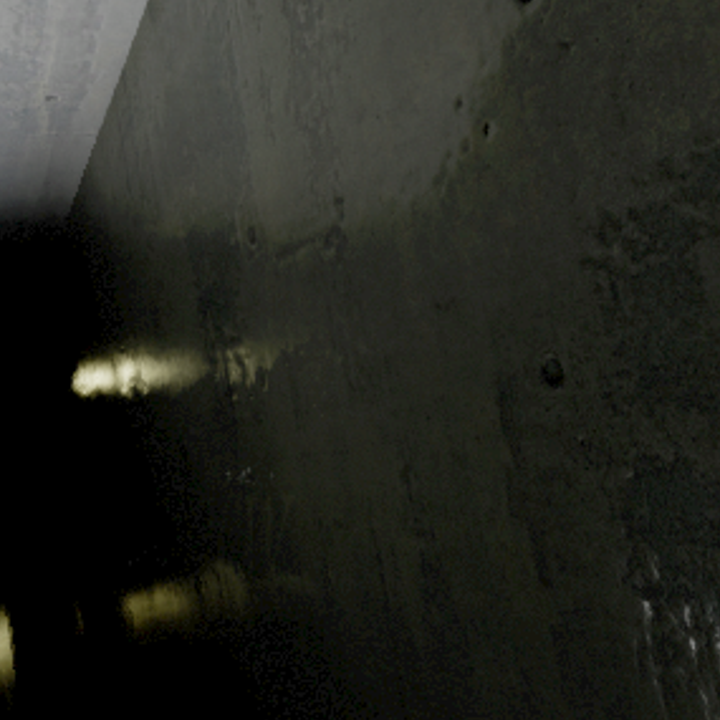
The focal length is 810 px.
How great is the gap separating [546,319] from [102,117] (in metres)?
2.73

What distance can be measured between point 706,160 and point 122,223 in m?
2.68

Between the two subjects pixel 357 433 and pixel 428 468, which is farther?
pixel 357 433

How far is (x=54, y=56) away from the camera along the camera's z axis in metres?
2.74

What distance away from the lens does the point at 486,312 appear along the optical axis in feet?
3.93

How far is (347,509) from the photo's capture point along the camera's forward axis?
1680mm

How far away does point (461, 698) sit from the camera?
1.38 metres

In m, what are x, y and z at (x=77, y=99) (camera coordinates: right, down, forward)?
(-1.11, -1.01, 3.08)

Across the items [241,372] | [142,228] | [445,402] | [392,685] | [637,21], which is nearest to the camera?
[637,21]

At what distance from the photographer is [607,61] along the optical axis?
0.96m

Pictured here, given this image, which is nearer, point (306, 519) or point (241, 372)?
point (306, 519)

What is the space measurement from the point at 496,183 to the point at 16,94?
2.44 m

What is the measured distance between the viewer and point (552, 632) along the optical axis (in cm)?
115

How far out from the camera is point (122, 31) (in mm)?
2685

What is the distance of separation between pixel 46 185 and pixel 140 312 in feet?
4.10

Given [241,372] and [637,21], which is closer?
[637,21]

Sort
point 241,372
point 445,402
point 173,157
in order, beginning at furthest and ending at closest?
point 173,157, point 241,372, point 445,402

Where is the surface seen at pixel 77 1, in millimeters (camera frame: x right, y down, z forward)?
(-884, -1106, 2460)

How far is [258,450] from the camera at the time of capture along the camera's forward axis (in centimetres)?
211

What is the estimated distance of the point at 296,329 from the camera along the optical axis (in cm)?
180

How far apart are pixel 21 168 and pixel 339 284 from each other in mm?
2635

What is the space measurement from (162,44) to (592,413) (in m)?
1.93

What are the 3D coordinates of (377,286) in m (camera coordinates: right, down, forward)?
(0.02, -0.13, 1.46)
